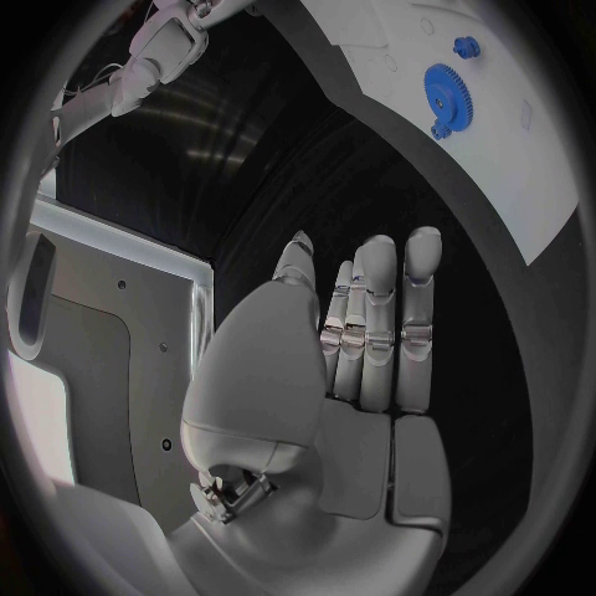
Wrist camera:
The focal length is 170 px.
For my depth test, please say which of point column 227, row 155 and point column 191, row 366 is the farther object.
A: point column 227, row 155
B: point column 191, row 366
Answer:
B
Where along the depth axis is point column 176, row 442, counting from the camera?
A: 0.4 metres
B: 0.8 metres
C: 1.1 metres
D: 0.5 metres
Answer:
C
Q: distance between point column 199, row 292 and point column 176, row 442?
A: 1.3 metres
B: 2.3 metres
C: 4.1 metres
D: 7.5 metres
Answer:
A
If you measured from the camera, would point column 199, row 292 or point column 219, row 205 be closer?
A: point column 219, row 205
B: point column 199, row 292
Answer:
A
